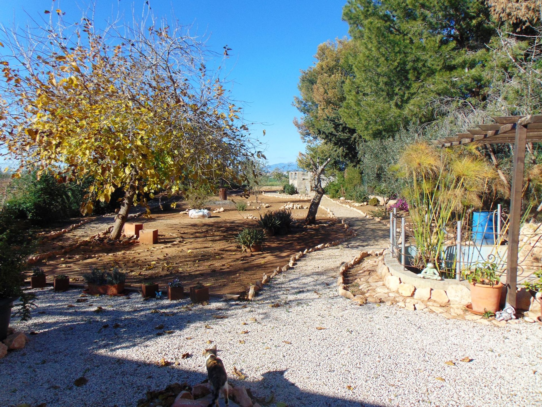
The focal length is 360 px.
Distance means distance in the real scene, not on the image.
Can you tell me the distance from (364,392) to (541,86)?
9134 millimetres

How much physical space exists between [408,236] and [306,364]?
19.3 feet

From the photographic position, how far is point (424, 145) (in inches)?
294

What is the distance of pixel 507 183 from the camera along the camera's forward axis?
8500 mm

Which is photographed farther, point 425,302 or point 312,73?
point 312,73

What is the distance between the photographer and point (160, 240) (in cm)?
889

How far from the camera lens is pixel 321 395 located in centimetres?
253

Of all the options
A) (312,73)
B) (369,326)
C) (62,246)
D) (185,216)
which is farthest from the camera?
(312,73)

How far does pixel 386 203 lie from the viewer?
13.7 meters

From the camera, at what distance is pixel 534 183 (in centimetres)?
784

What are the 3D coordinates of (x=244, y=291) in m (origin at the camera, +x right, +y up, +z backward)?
(-0.37, -1.21, -5.00)

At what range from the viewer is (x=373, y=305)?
4.38m

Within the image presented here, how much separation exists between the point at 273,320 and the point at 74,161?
178 inches

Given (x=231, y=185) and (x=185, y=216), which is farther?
(x=185, y=216)

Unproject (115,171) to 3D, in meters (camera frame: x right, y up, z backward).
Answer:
(-2.50, 0.52, -5.81)

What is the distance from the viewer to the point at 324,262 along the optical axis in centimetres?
659

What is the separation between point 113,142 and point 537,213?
7.88 metres

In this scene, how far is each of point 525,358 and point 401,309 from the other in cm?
137

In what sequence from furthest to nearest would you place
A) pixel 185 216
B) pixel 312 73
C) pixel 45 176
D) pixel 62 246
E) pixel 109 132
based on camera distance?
pixel 312 73
pixel 185 216
pixel 45 176
pixel 62 246
pixel 109 132

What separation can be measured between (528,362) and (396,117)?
10.7m

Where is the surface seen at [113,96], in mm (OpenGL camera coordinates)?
(-2719, 1846, -6230)

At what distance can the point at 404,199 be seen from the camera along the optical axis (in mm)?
12133
